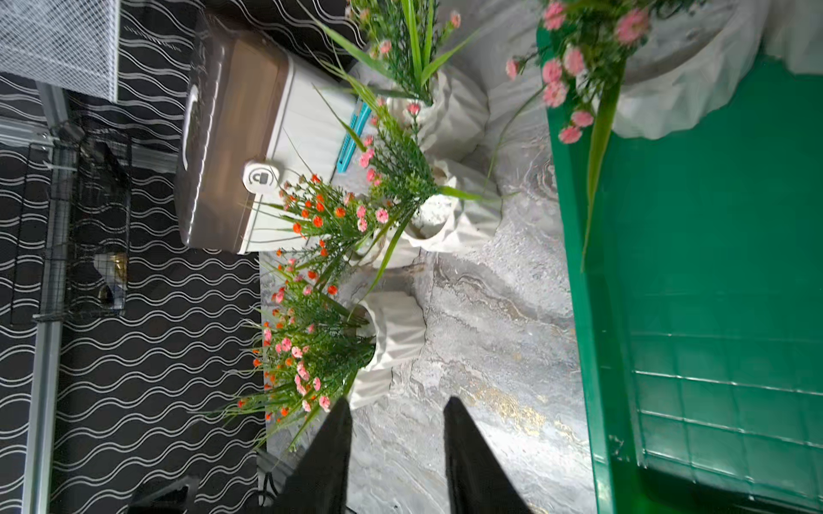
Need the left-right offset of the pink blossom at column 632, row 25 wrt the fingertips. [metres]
0.093 to the right

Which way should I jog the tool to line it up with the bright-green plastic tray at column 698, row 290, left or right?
right

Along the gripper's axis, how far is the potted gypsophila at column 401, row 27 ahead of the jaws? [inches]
9.0

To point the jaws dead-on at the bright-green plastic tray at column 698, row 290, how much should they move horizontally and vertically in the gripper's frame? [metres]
0.207 to the right, then 0.024 down

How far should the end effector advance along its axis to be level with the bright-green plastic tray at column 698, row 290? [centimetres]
10.8

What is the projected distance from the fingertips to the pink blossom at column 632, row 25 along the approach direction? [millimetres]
80

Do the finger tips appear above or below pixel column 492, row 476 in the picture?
above

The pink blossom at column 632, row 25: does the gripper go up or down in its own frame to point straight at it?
up

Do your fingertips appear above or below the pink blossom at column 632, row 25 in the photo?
below

